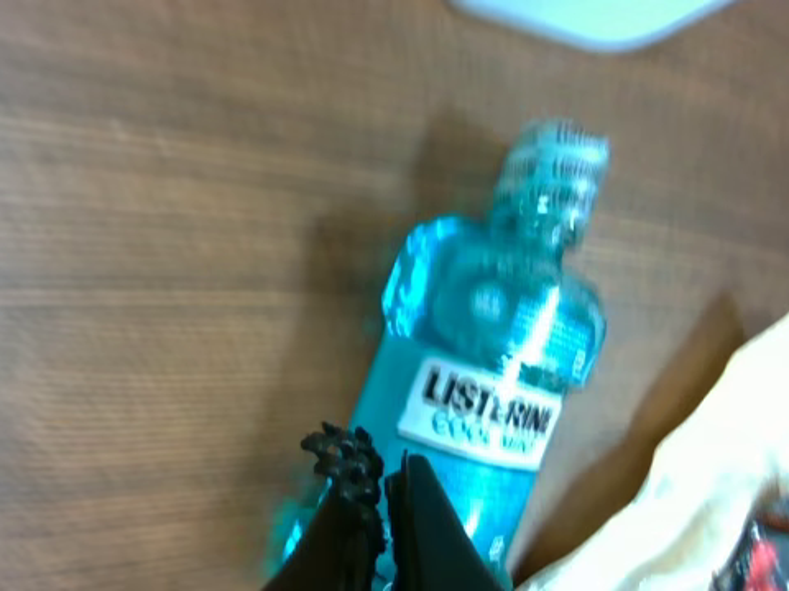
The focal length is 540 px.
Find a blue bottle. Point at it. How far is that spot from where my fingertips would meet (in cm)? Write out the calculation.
Where the fingertips would meet: pixel (383, 485), depth ≈ 9.5 cm
Blue bottle: pixel (492, 342), depth ≈ 14.1 cm
Ahead = object depth - fingertip depth = 14.1 - 9.5 = 4.6 cm
Right of the fingertips ≈ 2.8 cm
Down from the fingertips ≈ -2.2 cm
Distance = √(ahead² + right² + down²) = √(4.6² + 2.8² + (-2.2)²) = 5.8 cm
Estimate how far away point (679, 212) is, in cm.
23.5
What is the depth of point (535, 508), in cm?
22.0
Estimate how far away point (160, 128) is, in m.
0.14
